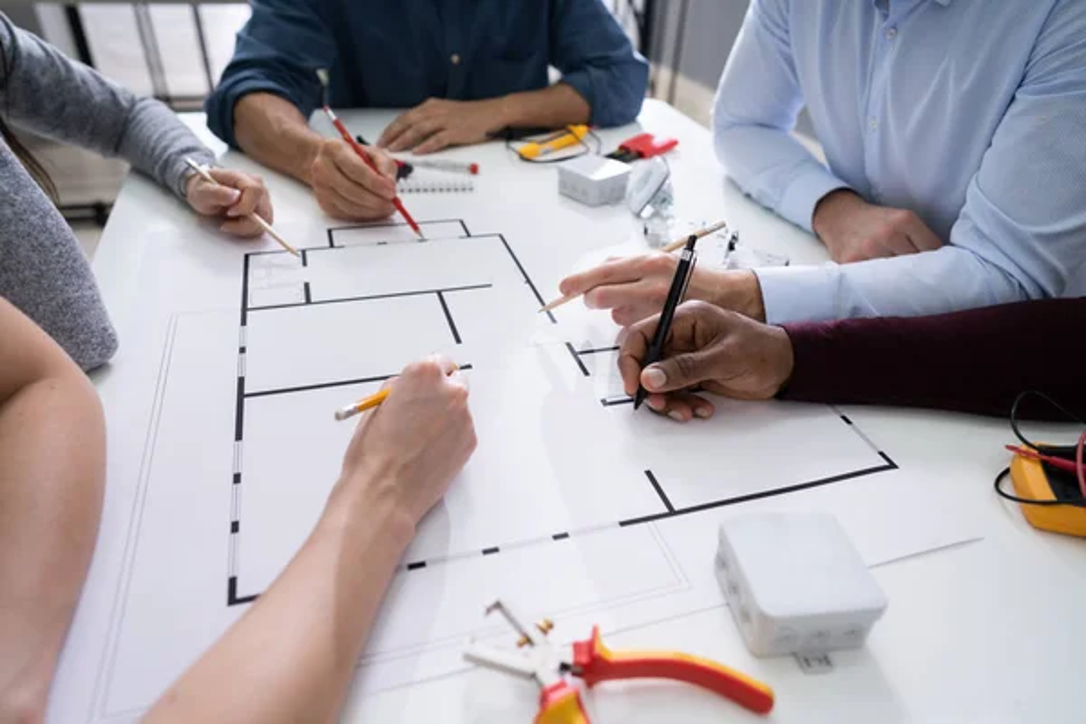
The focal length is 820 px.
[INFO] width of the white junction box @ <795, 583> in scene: 0.081 m.
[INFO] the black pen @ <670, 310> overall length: 0.126 m.
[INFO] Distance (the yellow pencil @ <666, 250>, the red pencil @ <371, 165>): 0.306 m.
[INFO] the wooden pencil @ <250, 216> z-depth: 0.759 m.
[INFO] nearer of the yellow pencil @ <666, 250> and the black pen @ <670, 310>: The black pen.
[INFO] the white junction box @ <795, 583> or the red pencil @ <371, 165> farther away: The red pencil.
